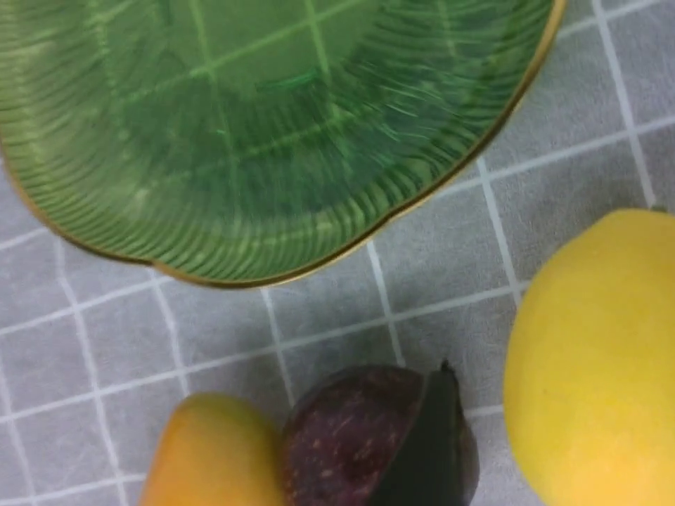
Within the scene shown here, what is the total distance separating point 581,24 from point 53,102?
21.2cm

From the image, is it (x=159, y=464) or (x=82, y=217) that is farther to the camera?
(x=82, y=217)

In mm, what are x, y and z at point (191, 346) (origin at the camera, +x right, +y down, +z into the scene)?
(-60, 39, 271)

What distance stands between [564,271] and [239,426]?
122mm

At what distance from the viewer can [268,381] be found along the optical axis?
0.255 m

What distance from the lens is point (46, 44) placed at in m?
0.285

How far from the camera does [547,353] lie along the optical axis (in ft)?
0.535

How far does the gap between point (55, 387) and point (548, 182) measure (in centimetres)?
23.5

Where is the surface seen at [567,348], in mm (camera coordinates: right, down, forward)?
(59, 25, 160)

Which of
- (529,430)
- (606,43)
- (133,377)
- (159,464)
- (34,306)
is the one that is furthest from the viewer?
(34,306)

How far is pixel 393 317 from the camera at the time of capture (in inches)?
9.15

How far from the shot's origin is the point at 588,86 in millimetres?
201

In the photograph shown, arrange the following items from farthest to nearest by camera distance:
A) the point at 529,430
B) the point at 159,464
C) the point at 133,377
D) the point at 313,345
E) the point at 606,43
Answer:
the point at 133,377
the point at 313,345
the point at 159,464
the point at 606,43
the point at 529,430

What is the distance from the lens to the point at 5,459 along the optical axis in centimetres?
31.8

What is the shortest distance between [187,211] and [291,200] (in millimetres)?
44

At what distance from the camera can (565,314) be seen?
0.541ft

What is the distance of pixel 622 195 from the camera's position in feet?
0.647

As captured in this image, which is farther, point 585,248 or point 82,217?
point 82,217

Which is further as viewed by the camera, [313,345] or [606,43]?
[313,345]

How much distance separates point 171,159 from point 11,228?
0.097 m

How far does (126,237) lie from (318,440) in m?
0.113

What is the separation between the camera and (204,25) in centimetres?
26.5

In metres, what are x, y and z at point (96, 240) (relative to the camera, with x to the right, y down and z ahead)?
(-0.089, -0.004, 0.248)
